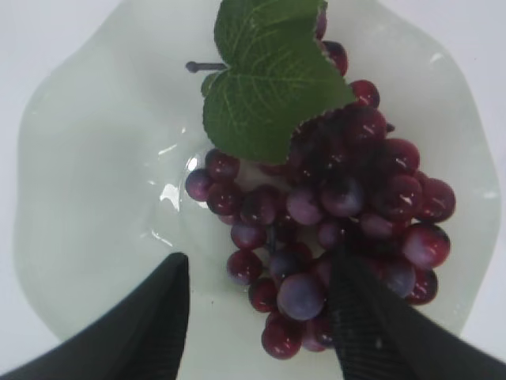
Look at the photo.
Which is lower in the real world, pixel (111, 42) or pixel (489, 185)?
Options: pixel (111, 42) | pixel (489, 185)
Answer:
pixel (489, 185)
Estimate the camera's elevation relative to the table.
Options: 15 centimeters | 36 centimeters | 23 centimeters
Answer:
23 centimeters
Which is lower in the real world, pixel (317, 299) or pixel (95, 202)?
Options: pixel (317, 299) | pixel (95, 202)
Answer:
pixel (95, 202)
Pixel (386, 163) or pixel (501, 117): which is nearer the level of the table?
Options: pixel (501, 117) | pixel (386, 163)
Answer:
pixel (501, 117)
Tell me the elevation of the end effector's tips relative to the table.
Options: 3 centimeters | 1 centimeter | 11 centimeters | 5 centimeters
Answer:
11 centimeters
